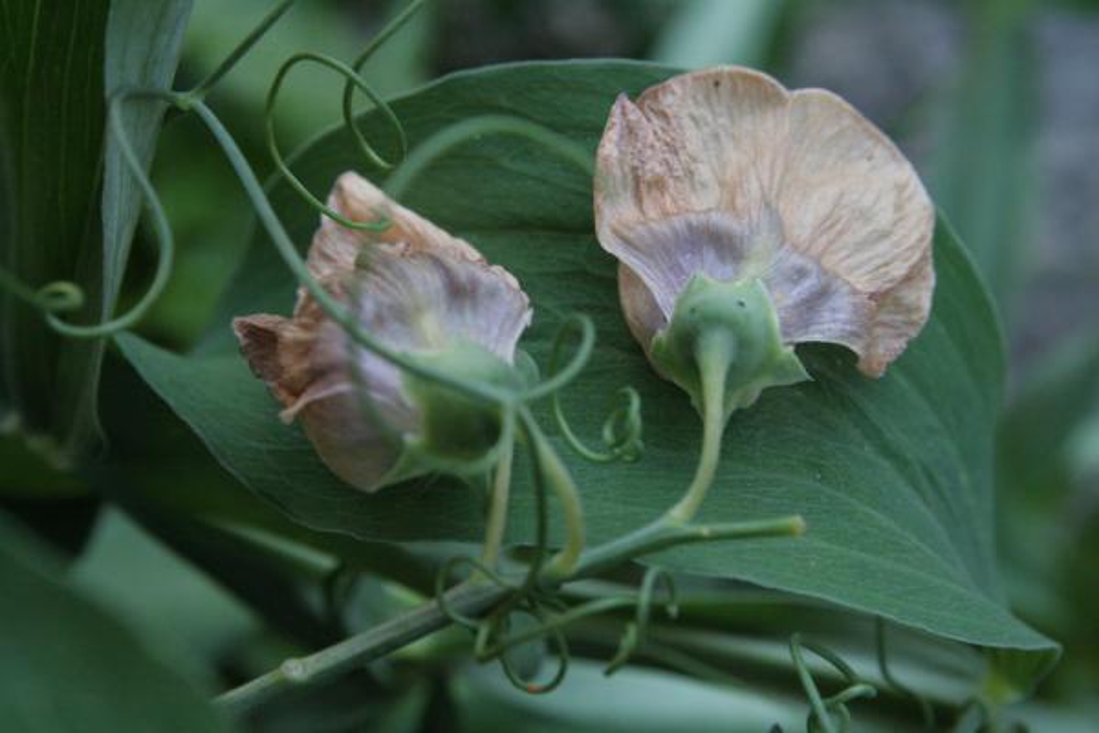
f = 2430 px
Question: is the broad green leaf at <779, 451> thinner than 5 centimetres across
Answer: Yep.

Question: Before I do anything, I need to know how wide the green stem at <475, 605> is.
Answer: Roughly 0.2 centimetres.

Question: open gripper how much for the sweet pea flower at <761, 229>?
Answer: Roughly 2.9 centimetres.

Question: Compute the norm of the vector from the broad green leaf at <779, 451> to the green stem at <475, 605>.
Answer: Roughly 3.2 centimetres.

